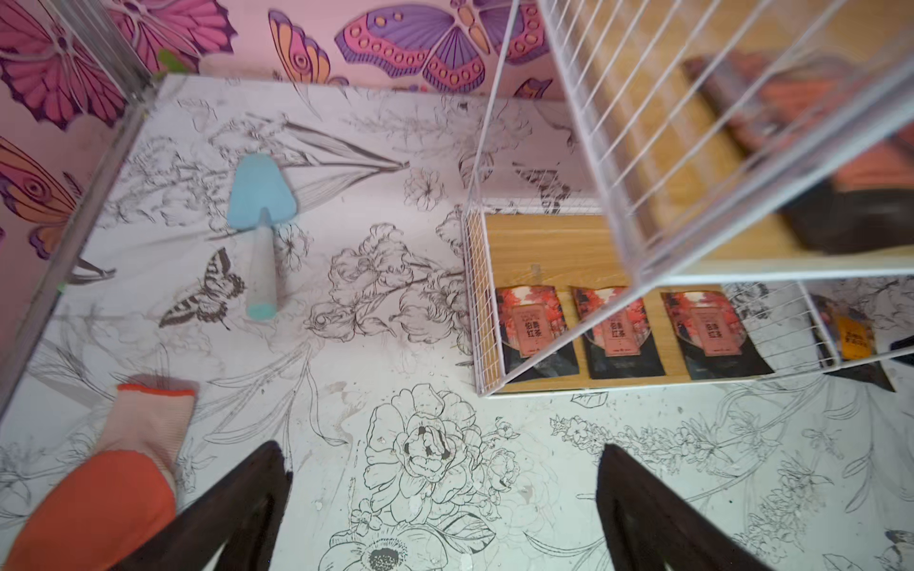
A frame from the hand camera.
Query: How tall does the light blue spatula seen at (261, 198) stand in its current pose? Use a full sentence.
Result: The light blue spatula seen at (261, 198) stands 3.9cm high.
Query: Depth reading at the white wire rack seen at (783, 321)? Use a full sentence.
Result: Seen from the camera, the white wire rack seen at (783, 321) lies at a depth of 37.6cm.
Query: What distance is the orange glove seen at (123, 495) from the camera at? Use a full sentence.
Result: From where the picture was taken, the orange glove seen at (123, 495) is about 24.9cm away.
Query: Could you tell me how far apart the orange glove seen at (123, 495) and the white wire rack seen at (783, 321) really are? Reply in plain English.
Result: Straight-line distance, the orange glove seen at (123, 495) to the white wire rack seen at (783, 321): 67.1cm.
